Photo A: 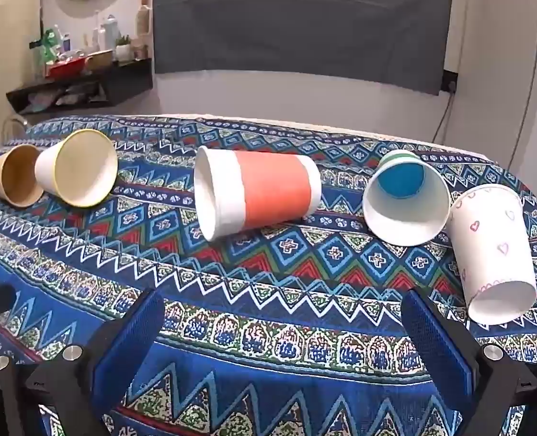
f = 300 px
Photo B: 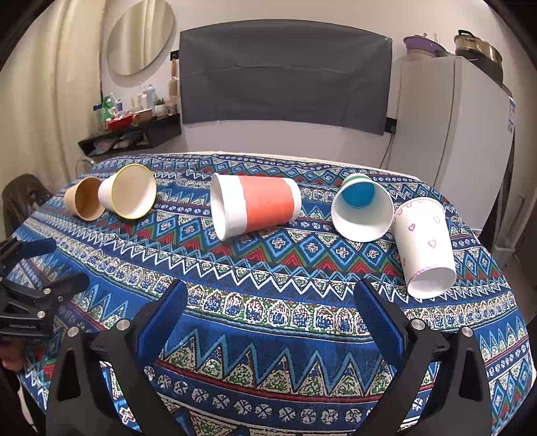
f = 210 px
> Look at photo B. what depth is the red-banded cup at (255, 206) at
20.4 cm
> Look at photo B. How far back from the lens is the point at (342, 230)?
24.0 cm
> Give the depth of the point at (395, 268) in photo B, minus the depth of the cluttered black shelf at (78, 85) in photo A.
-70.1 cm
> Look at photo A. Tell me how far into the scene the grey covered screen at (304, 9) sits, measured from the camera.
87.0 cm
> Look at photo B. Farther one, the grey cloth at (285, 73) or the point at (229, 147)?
the point at (229, 147)
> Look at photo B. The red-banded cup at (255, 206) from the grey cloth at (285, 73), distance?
100.5 cm
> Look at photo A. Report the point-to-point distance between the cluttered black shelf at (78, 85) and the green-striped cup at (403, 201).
119.0 cm
